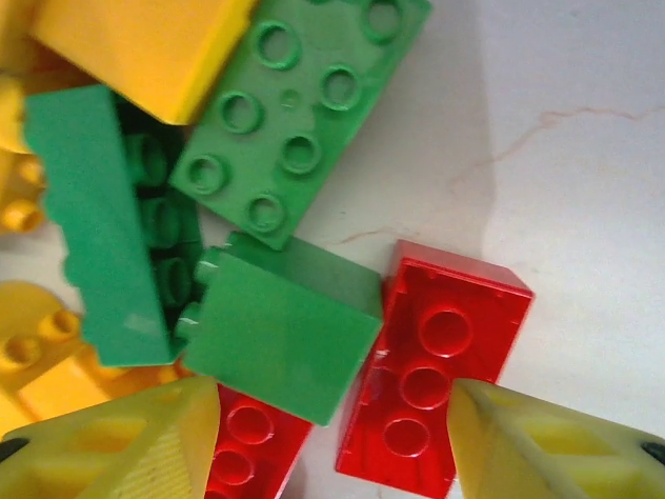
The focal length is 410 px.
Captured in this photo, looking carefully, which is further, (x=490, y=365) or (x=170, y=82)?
(x=490, y=365)

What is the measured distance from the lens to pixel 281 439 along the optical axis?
11.3 centimetres

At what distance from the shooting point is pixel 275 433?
0.112 m

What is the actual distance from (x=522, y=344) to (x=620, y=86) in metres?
0.073

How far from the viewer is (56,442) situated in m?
0.063

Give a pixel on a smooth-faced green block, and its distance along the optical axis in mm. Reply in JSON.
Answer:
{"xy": [279, 334], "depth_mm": 93}

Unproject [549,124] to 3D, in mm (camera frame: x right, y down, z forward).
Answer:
(55, -32, 105)

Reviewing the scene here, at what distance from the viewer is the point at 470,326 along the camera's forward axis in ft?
0.322

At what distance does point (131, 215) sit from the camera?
88mm

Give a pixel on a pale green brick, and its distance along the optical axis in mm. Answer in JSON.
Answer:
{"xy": [300, 112], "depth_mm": 90}

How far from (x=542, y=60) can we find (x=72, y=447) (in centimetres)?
12.6

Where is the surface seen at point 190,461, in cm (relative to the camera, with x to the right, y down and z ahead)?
(-2.7, 4.0, 7.7)

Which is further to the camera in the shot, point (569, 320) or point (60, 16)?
point (569, 320)

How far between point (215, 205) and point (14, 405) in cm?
7.4

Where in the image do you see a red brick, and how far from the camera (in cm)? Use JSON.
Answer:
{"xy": [442, 365], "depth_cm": 10.3}

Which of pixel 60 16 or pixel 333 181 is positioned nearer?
pixel 60 16

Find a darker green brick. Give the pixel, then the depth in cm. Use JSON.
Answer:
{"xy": [100, 218], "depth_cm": 8.9}

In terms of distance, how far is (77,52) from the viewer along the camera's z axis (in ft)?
0.260

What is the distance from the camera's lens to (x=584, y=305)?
0.383 feet

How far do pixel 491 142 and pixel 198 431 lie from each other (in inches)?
3.80

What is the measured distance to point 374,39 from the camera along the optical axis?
0.083m
